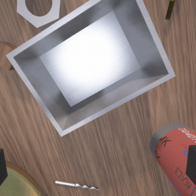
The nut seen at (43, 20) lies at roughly 6 in from the camera.
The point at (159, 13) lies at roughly 7 in from the camera.
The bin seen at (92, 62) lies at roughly 7 in from the camera.
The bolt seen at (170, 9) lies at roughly 6 in from the camera.
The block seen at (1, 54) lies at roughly 6 in from the camera.
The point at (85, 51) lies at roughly 7 in from the camera.
